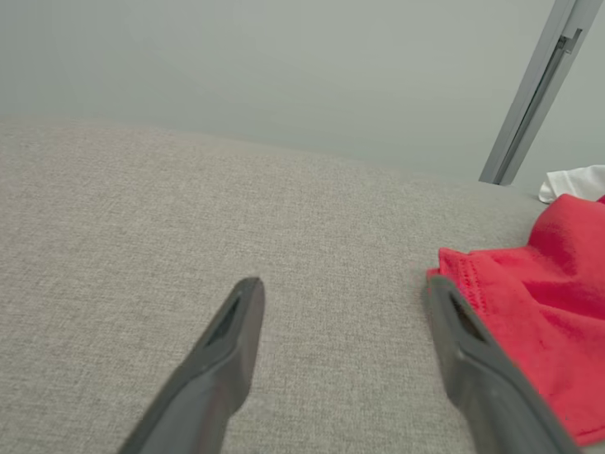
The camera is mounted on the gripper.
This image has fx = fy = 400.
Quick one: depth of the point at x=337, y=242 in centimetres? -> ~26.1 cm
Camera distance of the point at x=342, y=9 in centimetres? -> ~58.3 cm
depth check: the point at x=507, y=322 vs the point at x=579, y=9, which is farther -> the point at x=579, y=9
